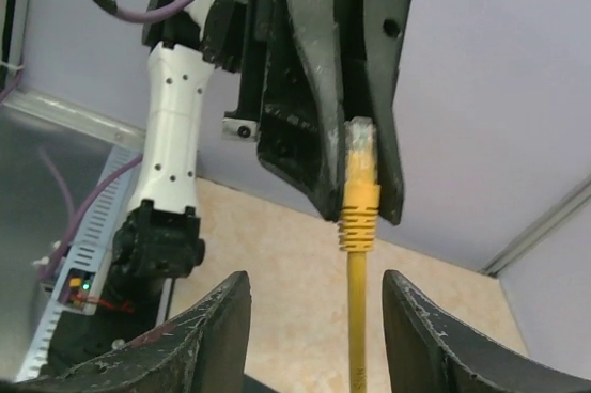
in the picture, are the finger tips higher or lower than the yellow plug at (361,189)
lower
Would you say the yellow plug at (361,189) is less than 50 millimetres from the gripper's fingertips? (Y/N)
Y
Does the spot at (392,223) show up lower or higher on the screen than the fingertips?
higher
